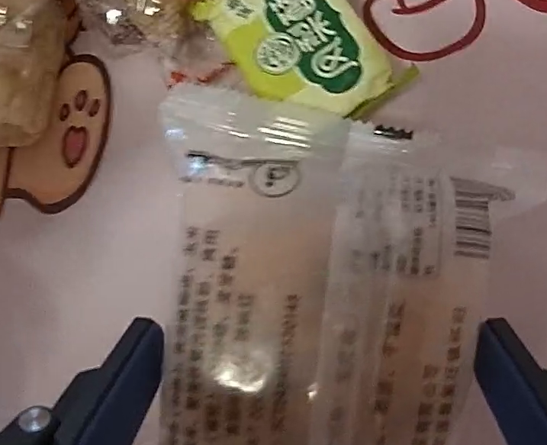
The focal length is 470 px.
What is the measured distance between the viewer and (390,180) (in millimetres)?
98

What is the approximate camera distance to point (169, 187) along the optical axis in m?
0.158

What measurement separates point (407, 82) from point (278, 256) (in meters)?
0.081

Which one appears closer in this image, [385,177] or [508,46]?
[385,177]

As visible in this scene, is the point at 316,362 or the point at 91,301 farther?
the point at 91,301

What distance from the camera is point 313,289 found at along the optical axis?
0.095m

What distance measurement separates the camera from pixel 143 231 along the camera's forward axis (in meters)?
0.158

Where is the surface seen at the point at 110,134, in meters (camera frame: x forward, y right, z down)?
(0.167, -0.062, -0.032)

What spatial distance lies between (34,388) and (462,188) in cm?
17.2

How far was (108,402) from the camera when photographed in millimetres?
81

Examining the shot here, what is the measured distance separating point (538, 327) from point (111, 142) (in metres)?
0.160

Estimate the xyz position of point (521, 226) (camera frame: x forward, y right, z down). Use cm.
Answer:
(12.9, 7.6, 0.2)

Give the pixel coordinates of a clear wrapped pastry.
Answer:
(333, 306)

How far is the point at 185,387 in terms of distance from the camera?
9.9 centimetres

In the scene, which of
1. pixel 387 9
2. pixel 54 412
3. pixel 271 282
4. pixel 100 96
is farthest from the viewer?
pixel 100 96

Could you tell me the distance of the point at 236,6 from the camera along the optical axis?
0.137 m

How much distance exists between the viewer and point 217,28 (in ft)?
0.459

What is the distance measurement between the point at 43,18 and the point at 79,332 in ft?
0.388
